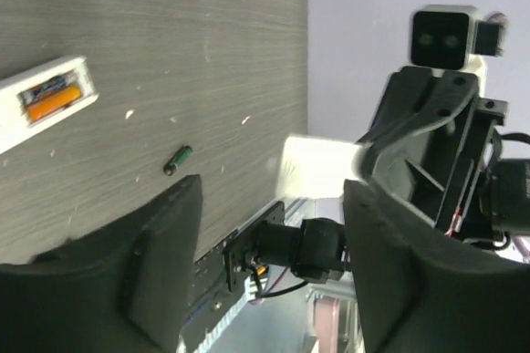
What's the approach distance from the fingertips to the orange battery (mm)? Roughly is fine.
108

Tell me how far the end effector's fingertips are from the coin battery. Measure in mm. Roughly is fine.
no coin battery visible

